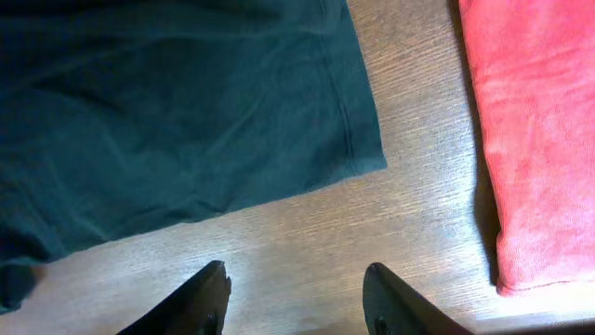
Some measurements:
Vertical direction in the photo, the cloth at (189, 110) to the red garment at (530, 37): up.
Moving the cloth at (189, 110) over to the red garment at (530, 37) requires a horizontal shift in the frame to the right.
